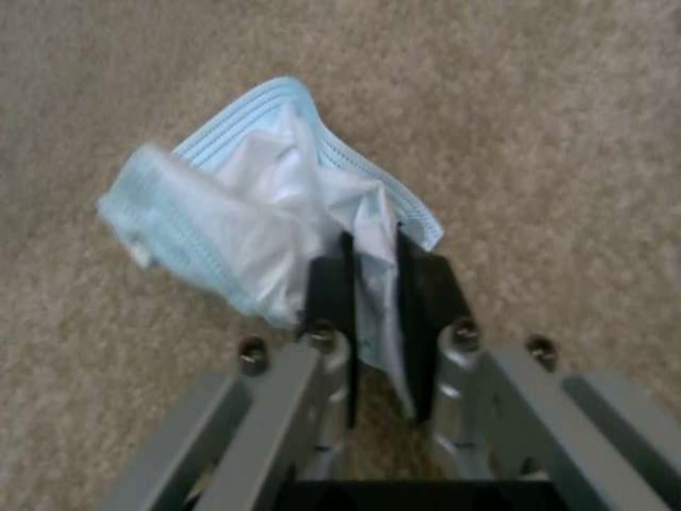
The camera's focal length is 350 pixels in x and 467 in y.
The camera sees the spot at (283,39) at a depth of 17 cm.
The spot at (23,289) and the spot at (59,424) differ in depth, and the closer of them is the spot at (59,424).
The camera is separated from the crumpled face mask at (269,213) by 12 cm.
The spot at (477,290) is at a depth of 12 cm.
